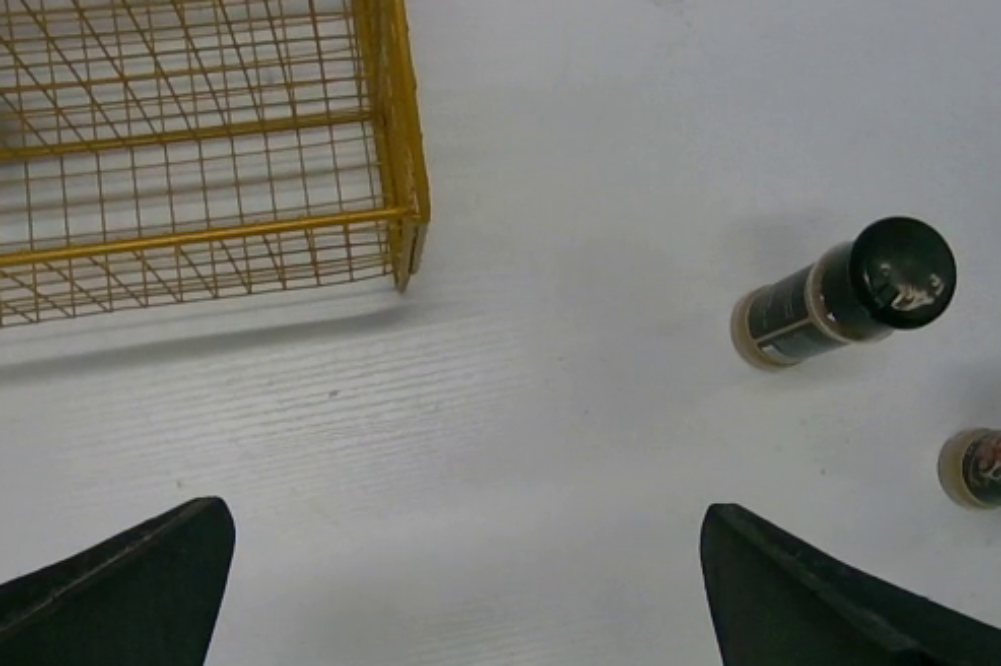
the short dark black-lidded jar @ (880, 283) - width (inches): 1.4
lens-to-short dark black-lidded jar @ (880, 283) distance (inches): 10.7
